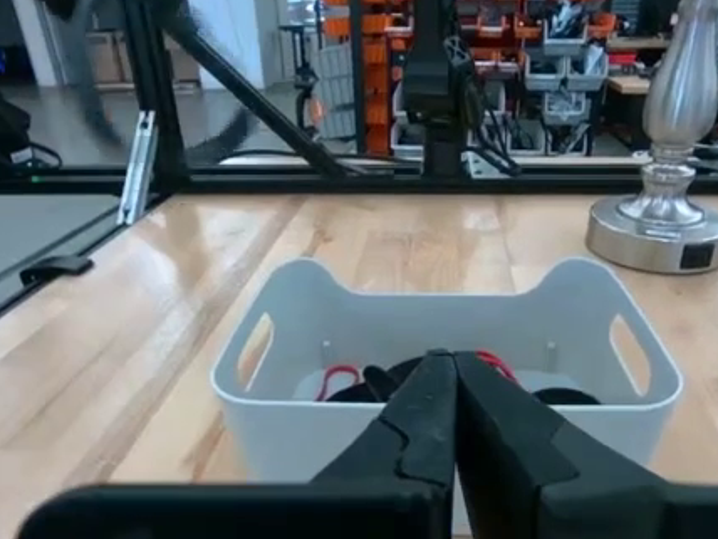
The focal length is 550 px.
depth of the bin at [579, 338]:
29.8 cm.
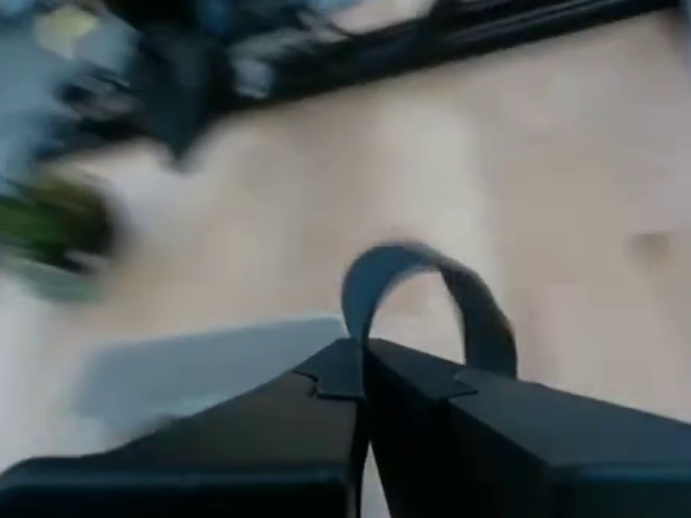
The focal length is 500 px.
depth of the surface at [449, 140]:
44.9 cm.
